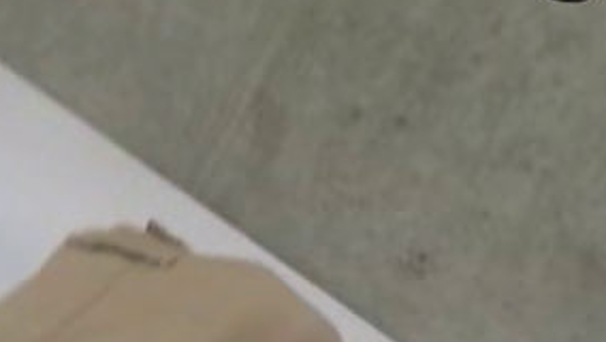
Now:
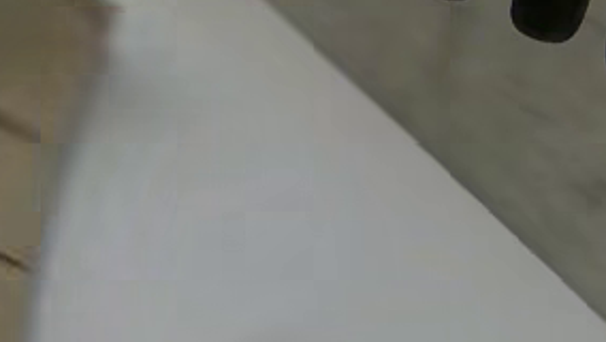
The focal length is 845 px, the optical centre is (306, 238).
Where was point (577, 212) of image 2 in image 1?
[402, 283]
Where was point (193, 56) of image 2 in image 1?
[20, 213]
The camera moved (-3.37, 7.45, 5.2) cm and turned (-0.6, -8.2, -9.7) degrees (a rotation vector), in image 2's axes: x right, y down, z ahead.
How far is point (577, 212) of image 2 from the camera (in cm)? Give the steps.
Same point in image 1: (402, 283)
Lens distortion: small
Without the rotation = (402, 283) rotated by (0.6, 8.2, 9.7) degrees = (518, 302)
Shift in y = 302 − 212 = 90 px
Pixels from centre = 302 − 238 = 64 px
Depth = (focal length × move down − pixels from centre × move ahead) ÷ shift = (845 × 7.45 − 64 × 5.2) ÷ 90 = (6295.25 − 332.8) ÷ 90 = 5962.45 ÷ 90 = 66.2 cm
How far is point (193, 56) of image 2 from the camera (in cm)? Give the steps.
Same point in image 1: (20, 213)
Lens distortion: small
Without the rotation = (20, 213) rotated by (0.6, 8.2, 9.7) degrees = (157, 169)
Shift in y = 169 − 56 = 113 px
Pixels from centre = 169 − 238 = -69 px
Depth = (focal length × move down − pixels from centre × move ahead) ÷ shift = (845 × 7.45 − (-69) × 5.2) ÷ 113 = (6295.25 − (-358.8)) ÷ 113 = 6654.05 ÷ 113 = 58.9 cm
